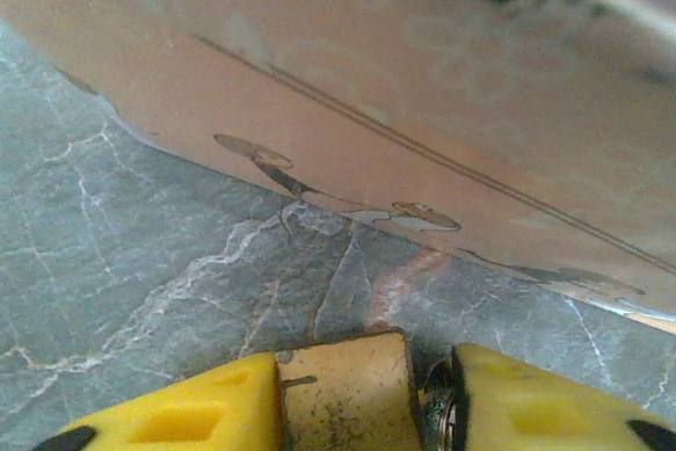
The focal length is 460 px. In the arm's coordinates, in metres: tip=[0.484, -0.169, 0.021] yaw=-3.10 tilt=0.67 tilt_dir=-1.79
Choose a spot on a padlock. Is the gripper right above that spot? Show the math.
Padlock: at (342, 398)
Going straight down, the gripper lands at: (371, 371)
Offset right in the image ≈ -0.007 m
Offset up in the image ≈ -0.004 m
Image right, in the arm's axes = (cos(yaw), sin(yaw)) = (cos(-3.10), sin(-3.10)) = (-0.999, -0.042)
Image up, in the arm's axes = (-sin(yaw), cos(yaw)) = (0.042, -0.999)
Move = offset right × image right + offset up × image up = -0.007 × (-0.999, -0.042) + (-0.004) × (0.042, -0.999) = (0.007, 0.004) m
Goal = tip + move = (0.484, -0.169) + (0.007, 0.004) = (0.491, -0.165) m
Distance to move = √(0.007² + 0.004²) = 0.008 m
Lined up (within 0.02 m)? 0.008 < 0.02, so yes
